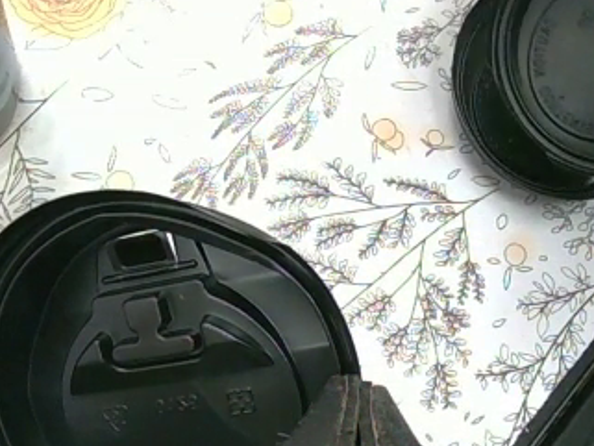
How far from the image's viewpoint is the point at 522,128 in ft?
0.825

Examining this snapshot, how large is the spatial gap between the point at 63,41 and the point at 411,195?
137 millimetres

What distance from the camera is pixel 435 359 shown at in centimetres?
26.1

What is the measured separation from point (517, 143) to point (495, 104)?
1.6 cm

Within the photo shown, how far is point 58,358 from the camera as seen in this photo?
167 mm

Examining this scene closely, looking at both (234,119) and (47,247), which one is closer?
(47,247)

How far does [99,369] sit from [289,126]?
0.139 m

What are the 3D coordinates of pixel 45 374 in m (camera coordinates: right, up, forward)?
(-0.057, -0.034, 0.167)

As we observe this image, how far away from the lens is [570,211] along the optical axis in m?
0.284

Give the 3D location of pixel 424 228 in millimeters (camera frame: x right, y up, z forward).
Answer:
(49, -2, 274)

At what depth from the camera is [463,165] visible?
28.3cm

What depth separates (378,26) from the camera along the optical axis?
0.966 ft

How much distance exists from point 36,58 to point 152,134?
0.158ft

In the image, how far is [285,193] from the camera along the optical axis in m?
0.271

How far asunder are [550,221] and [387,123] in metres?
0.075

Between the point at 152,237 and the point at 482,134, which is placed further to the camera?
the point at 482,134

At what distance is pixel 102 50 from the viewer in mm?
277

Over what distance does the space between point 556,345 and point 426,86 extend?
0.371 ft

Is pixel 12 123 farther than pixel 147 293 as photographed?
Yes

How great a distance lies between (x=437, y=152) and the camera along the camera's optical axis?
0.283 meters

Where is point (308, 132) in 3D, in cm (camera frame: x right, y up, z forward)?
(0.5, 3.3, 27.9)
